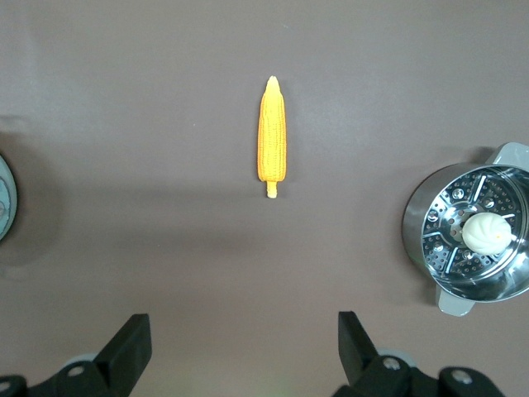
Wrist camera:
* **Euclidean distance to the corn from fingertips:** 16.5 in.
